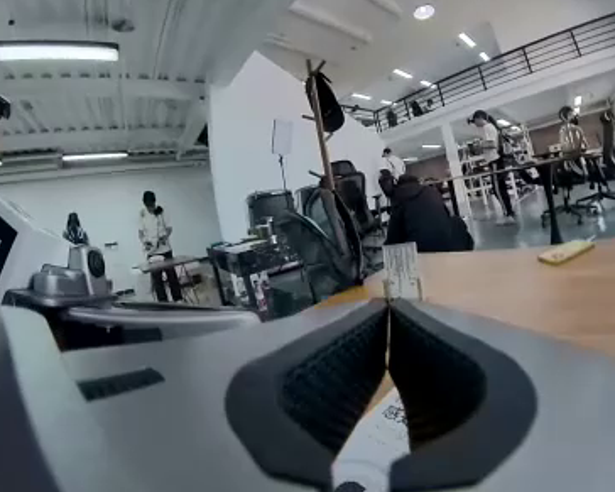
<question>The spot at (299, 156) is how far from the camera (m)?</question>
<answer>3.83 m</answer>
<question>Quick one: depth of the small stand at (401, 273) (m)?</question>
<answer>0.61 m</answer>
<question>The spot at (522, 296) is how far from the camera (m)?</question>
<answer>0.41 m</answer>
